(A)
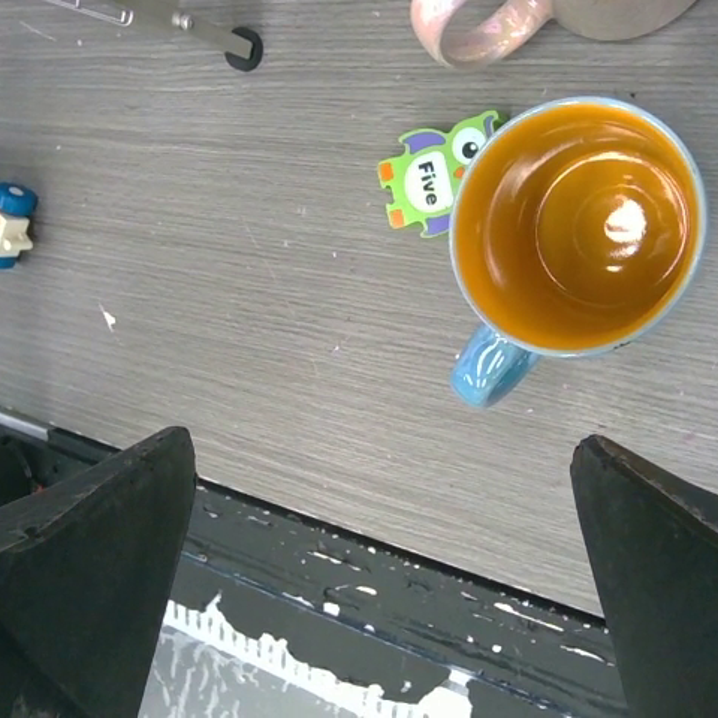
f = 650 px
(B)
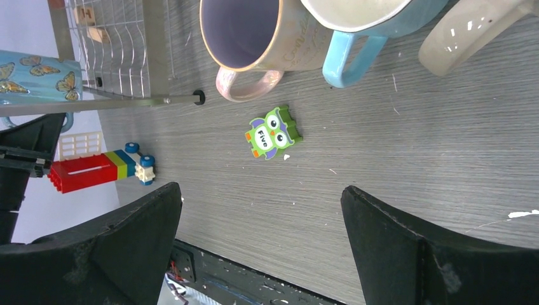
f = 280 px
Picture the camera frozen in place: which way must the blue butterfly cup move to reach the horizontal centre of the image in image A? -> Left.
